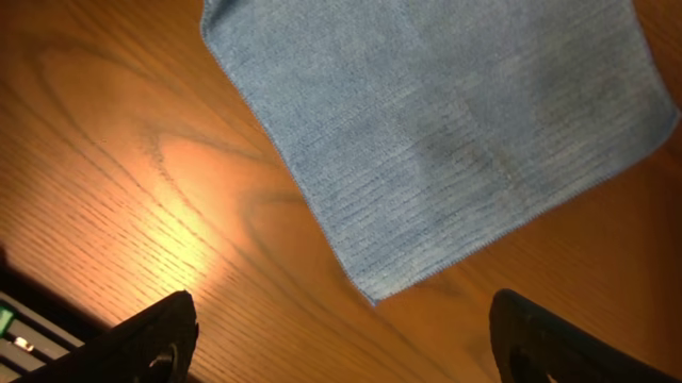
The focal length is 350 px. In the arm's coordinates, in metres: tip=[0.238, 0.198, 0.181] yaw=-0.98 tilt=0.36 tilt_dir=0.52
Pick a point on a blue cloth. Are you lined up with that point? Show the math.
Blue cloth: at (451, 111)
Going straight down, the gripper lands at: (332, 215)
Offset right in the picture ≈ 0.095 m
Offset up in the picture ≈ 0.087 m
Picture right, in the arm's axes = (cos(yaw), sin(yaw)) = (cos(-0.98), sin(-0.98)) = (0.557, -0.830)
Picture up, in the arm's axes = (-sin(yaw), cos(yaw)) = (0.830, 0.557)
Move = offset right × picture right + offset up × picture up = 0.095 × (0.557, -0.830) + 0.087 × (0.830, 0.557) = (0.125, -0.030) m
Target = tip + move = (0.238, 0.198) + (0.125, -0.030) = (0.363, 0.168) m
Distance to move = √(0.125² + (-0.030)²) = 0.129 m
Lined up (within 0.02 m)? 0.129 ≥ 0.02, so no
